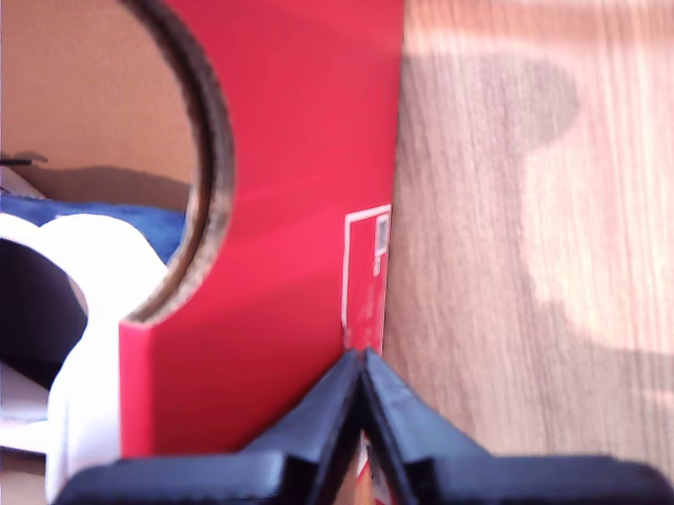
> How far does the camera sit from the spot at (428, 95)?
154 mm
> closest to cam between the spot at (471, 95) and the spot at (28, 62)?
The spot at (471, 95)
> Between the spot at (280, 139) and the spot at (434, 295), which is at greater depth?
The spot at (434, 295)
> So how far away from us is the spot at (484, 289) in this picture?
155 mm
> What distance is the spot at (221, 355) from the camera at?
76 mm
> Compute the norm of the vector from the spot at (221, 355) to the spot at (434, 295).
99 mm
